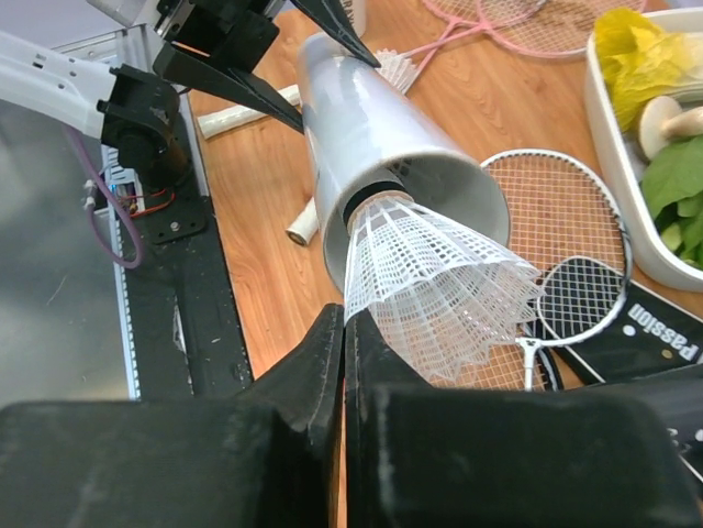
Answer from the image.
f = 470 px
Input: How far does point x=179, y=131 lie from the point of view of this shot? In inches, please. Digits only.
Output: 25.1
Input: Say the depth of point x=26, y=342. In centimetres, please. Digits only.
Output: 52.9
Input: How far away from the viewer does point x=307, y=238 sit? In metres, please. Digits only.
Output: 0.543
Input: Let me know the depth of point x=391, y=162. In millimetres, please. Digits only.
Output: 146
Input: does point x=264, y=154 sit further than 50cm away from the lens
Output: yes
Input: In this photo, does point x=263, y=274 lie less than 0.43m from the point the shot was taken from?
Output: no
